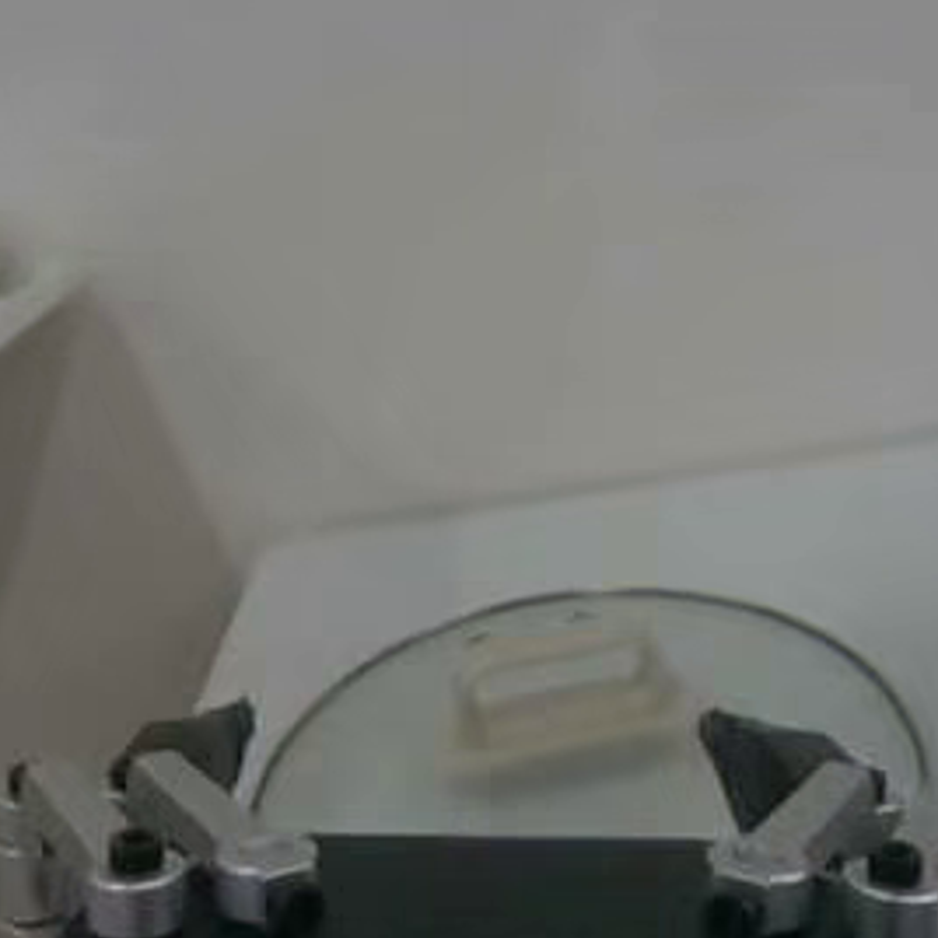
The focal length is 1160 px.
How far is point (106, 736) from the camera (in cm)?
83.3
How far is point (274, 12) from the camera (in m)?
0.640
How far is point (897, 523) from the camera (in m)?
0.624
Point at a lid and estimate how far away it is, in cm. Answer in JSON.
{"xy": [516, 726], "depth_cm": 46.1}
